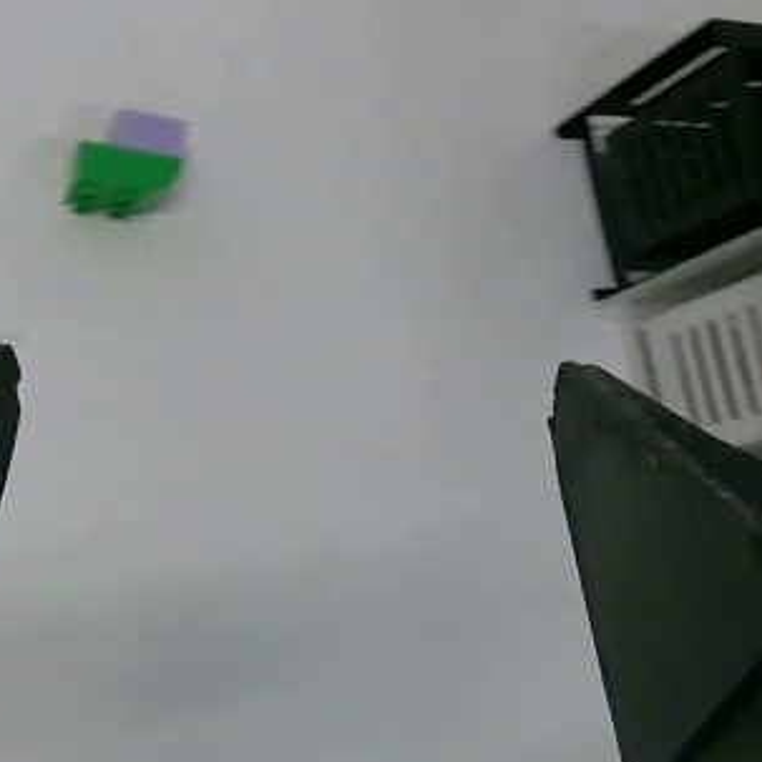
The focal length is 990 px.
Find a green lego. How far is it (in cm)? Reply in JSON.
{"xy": [114, 182], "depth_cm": 43.2}
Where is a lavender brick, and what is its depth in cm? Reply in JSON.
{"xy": [137, 132], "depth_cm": 44.4}
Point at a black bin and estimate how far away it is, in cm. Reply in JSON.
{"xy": [707, 147], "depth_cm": 49.2}
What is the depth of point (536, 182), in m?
0.570
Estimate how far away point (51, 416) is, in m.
0.421
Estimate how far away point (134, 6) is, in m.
0.501
